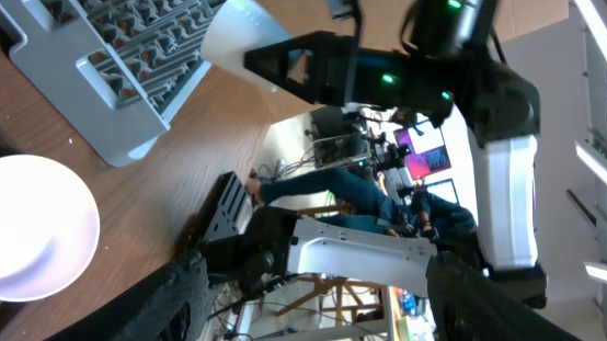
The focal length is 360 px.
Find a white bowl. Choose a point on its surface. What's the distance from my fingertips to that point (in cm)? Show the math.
Where the fingertips would meet: pixel (313, 270), depth: about 9.5 cm
White bowl: pixel (31, 208), depth: about 32.7 cm
Forward = object depth - fingertip depth = 32.7 - 9.5 = 23.2 cm
Right of the fingertips: about -26.5 cm
Down from the fingertips: about 2.6 cm
Total distance = sqrt(forward^2 + right^2 + down^2) = sqrt(23.2^2 + (-26.5)^2 + 2.6^2) = 35.3 cm
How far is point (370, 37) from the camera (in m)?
0.893
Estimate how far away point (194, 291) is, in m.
0.093
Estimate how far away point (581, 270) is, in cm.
411.0
